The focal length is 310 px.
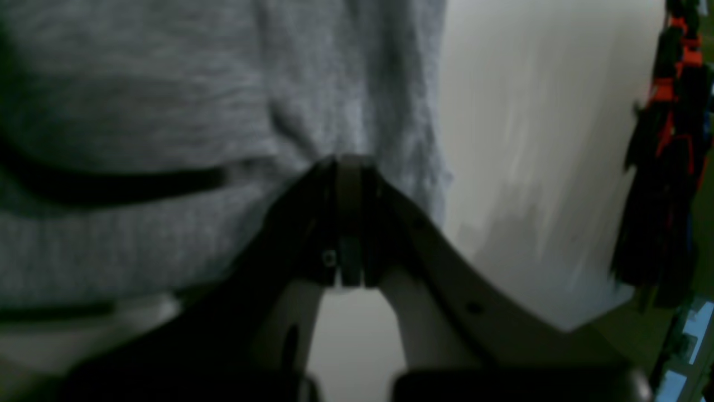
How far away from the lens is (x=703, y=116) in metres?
0.37

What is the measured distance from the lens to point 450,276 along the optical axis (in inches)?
2.55

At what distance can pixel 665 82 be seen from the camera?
1.127ft

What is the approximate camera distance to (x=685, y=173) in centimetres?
39.5
